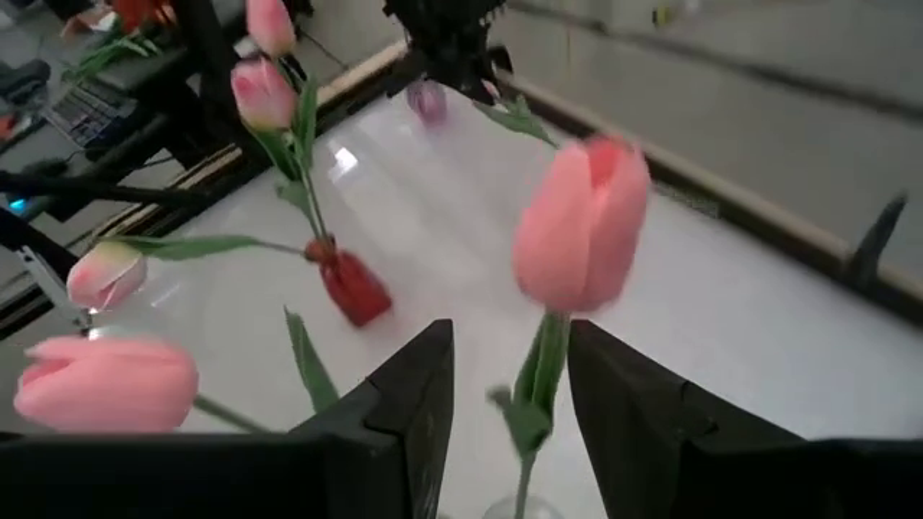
How much left-right adjustment before the fingers are lined up with the pink tulip at (x=581, y=222) (cm)? Use signs: + is right. +1.6
right of the claw: the flower at (x=104, y=384)? No
How much approach distance remains between the fingertips and the pink tulip at (x=581, y=222) (cm)? 0.8
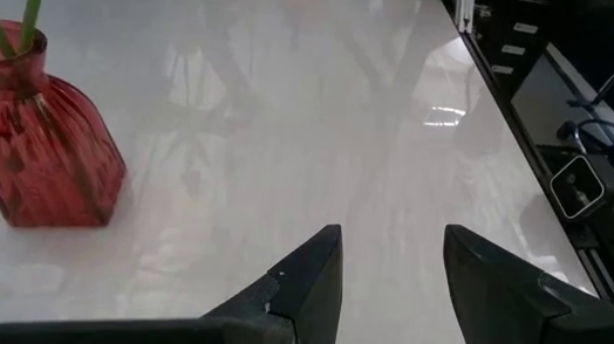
How much left-right adjustment before the fingers are lined up with the stem at (x=28, y=32) (cm)? Count right as positive. -16.0
right of the claw: the red vase? No
How much approach distance remains between the fingertips and the stem at (x=28, y=32) (cm)? 8.5
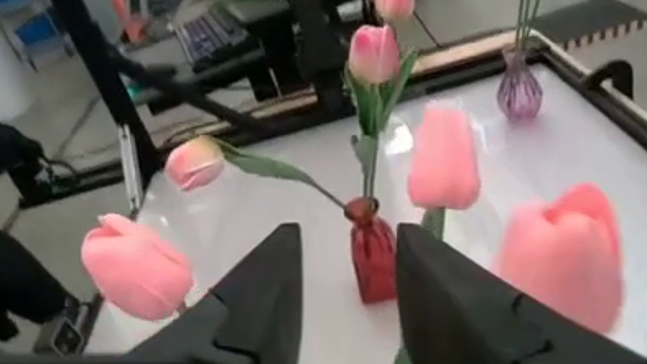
How much left-right adjustment before the fingers are lined up with the pink tulip at (x=139, y=270) (cm)? Use signs: + is right. -7.2
right of the claw: the flower at (x=374, y=63)? Yes
How much approach distance remains between the fingertips and the pink tulip at (x=139, y=270) (cm)? 8.1
